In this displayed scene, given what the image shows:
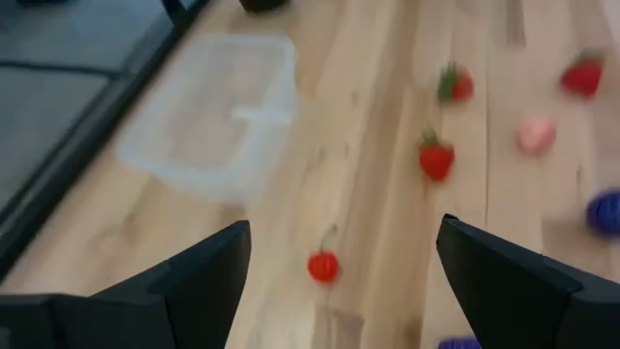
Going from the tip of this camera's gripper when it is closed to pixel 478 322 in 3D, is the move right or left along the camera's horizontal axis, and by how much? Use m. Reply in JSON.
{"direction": "right", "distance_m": 0.035}

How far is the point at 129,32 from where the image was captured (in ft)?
7.43

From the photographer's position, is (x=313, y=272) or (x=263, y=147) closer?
(x=313, y=272)

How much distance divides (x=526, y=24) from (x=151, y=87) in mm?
504

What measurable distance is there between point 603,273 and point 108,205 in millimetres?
461

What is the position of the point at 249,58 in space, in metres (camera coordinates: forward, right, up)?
(0.340, -0.069, 0.129)

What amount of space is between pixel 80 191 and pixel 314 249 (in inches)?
11.16

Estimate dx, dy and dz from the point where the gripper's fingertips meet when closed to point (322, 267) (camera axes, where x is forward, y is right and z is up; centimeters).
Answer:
(14.7, -0.3, -5.4)

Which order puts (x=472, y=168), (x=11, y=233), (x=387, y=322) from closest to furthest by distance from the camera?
(x=387, y=322) → (x=472, y=168) → (x=11, y=233)

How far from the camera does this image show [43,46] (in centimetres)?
235.2

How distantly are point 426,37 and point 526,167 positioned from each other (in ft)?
0.71

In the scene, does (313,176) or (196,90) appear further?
(196,90)

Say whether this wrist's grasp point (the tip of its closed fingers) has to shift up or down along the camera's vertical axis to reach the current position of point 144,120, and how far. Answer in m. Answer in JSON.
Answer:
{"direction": "up", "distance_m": 0.071}

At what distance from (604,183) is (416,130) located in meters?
0.17

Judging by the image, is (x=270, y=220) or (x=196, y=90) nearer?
(x=270, y=220)

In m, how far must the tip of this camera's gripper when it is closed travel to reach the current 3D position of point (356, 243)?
0.18

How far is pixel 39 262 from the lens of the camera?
12.47 inches

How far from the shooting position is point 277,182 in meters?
0.33

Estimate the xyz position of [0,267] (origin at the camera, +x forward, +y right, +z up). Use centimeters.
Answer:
(31.2, -31.3, -8.9)

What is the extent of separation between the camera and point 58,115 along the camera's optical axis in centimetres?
187.5

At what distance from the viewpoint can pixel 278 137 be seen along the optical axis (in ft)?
1.12

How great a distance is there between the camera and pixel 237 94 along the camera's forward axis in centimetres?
39.7

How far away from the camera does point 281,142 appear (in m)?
0.35

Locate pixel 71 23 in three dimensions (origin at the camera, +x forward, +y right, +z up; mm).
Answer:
(2470, -1925, 1225)

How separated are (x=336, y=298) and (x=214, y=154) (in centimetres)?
20.8

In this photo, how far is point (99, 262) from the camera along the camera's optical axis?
0.31 m

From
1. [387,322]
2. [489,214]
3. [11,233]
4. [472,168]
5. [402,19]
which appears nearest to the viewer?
[387,322]
